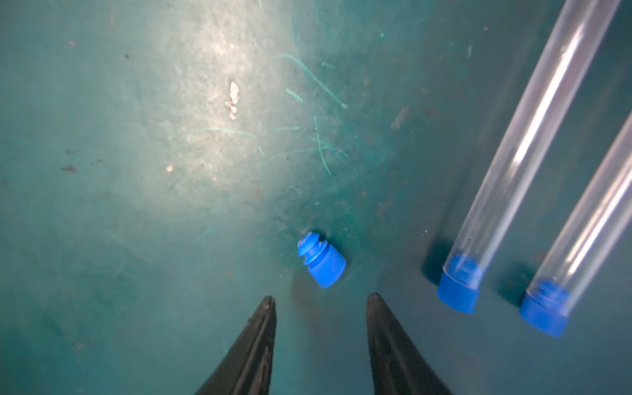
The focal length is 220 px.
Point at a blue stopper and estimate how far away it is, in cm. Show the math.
Position in the image: (326, 264)
Endpoints: (302, 238), (338, 278)
Span in pixels = sqrt((338 - 302)^2 + (278 - 238)^2) = 54 px
True span ≈ 2.5 cm
Depth = focal length * true span / span in pixels = 220 * 2.5 / 54 = 10.2 cm
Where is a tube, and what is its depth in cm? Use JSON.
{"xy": [455, 284], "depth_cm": 10.3}
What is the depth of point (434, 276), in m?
0.113
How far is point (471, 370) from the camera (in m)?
0.126
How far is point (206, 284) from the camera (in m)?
0.113
